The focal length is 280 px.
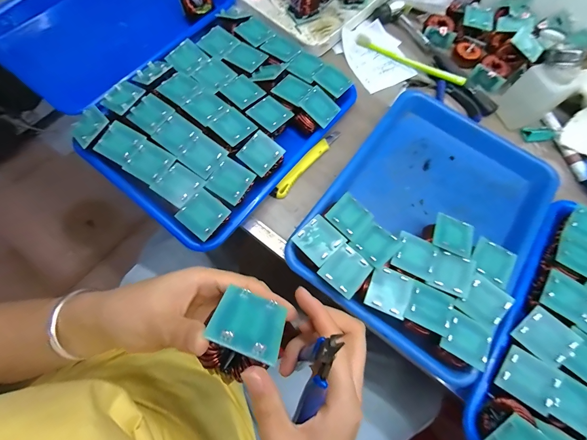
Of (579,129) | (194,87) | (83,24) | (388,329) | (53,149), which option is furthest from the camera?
(53,149)

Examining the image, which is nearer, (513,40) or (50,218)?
(513,40)

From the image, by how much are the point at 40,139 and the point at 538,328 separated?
67.50 inches

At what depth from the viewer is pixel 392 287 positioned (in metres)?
0.30

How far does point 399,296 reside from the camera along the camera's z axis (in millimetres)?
298

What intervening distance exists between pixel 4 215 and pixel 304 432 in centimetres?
161.7

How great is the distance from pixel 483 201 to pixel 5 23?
781 mm

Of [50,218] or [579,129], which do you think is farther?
[50,218]

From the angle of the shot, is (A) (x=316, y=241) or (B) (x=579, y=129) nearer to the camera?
(A) (x=316, y=241)

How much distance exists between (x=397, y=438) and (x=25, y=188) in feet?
5.21

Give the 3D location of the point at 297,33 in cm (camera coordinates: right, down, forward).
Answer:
(0.6, -30.3, 45.4)

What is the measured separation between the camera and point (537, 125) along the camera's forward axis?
17.57 inches

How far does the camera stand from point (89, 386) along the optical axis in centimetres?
23.4

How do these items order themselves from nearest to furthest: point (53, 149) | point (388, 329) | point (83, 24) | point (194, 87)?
point (388, 329)
point (194, 87)
point (83, 24)
point (53, 149)

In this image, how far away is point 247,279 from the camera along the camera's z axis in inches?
8.31

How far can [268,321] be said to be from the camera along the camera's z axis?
0.18 m

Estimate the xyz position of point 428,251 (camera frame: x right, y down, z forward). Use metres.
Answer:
(0.154, 0.036, 0.317)

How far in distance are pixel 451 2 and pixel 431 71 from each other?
130mm

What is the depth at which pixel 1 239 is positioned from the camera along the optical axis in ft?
4.05

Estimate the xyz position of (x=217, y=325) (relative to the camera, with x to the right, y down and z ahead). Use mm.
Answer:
(-44, 61, 165)

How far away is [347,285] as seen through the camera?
304 mm

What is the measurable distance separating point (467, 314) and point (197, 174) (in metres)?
0.34

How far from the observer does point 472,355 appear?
0.932ft
